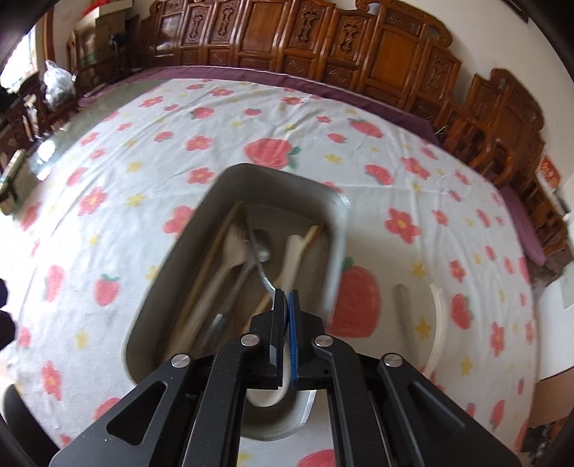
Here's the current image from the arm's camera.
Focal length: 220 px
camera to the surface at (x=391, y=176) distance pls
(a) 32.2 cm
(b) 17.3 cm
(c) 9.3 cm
(a) 32.2 cm
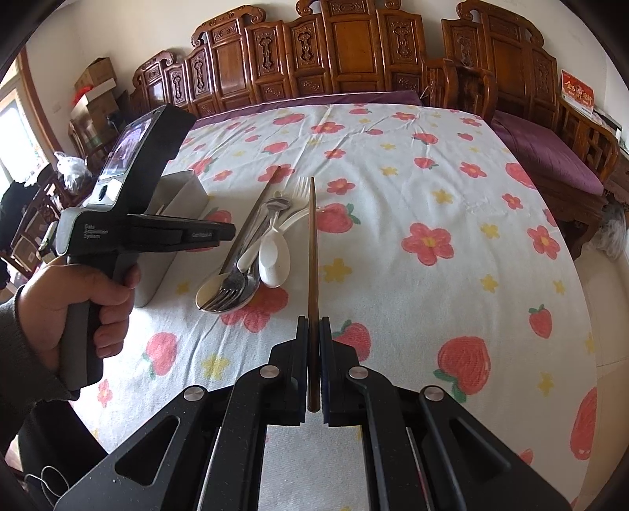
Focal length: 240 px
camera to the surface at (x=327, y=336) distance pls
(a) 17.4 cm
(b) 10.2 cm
(b) 10.2 cm
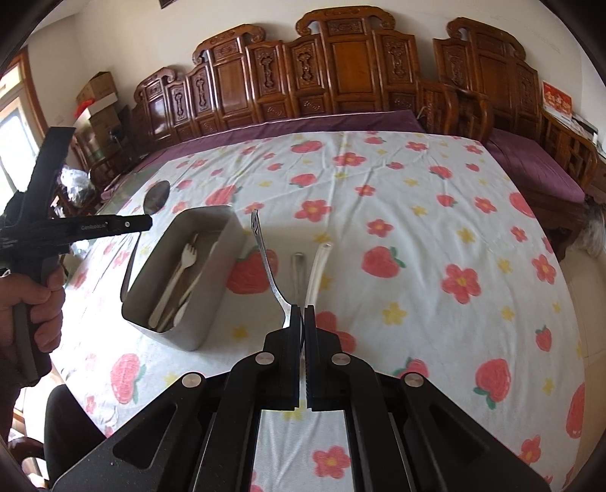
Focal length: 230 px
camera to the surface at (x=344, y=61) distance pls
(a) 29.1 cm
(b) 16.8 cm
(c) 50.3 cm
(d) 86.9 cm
(d) 86.9 cm
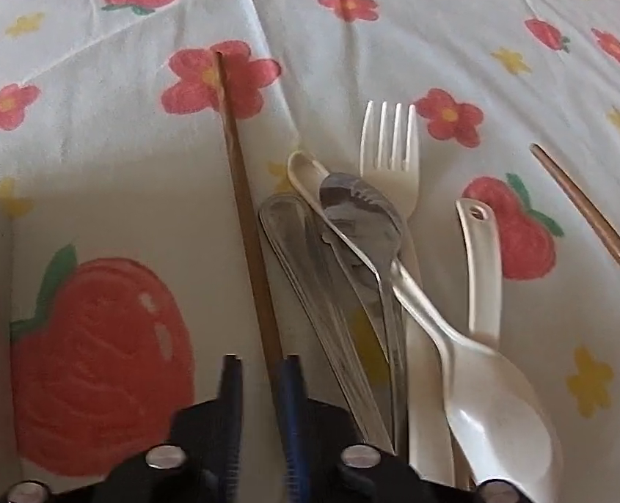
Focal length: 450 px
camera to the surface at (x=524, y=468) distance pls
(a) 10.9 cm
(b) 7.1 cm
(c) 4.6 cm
(a) 10.9 cm
